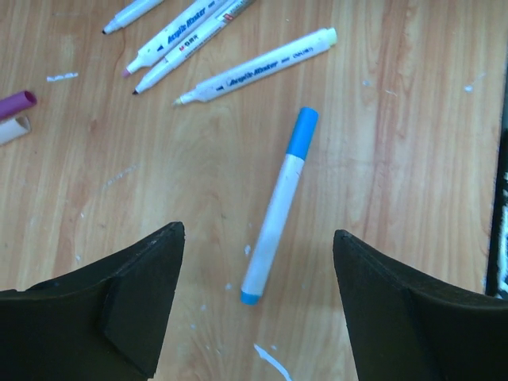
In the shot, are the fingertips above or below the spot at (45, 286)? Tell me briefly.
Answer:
The fingertips appear above the spot at (45, 286) in the shot.
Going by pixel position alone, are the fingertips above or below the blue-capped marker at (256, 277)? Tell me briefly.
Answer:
The fingertips appear above the blue-capped marker at (256, 277) in the photo.
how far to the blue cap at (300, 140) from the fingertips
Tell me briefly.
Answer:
About 2.7 inches.
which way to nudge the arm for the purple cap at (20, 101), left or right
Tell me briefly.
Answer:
Pretty sure it's left.
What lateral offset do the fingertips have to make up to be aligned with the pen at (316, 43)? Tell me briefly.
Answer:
My estimate is 1.3 inches right.
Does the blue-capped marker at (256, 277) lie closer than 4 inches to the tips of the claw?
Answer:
Yes.
